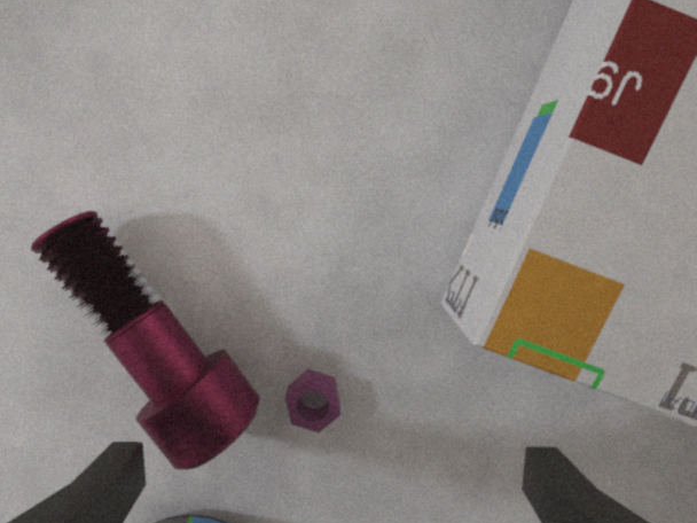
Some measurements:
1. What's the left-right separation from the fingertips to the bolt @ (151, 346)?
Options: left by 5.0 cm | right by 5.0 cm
left by 5.0 cm
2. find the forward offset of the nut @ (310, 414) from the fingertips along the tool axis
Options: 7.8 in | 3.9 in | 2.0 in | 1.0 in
1.0 in
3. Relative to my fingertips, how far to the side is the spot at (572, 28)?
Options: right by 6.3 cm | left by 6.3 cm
right by 6.3 cm
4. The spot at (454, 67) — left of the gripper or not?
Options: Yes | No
No
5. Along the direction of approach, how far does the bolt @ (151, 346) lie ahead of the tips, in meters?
0.006 m.
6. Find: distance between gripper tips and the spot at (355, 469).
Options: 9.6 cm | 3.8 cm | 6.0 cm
3.8 cm
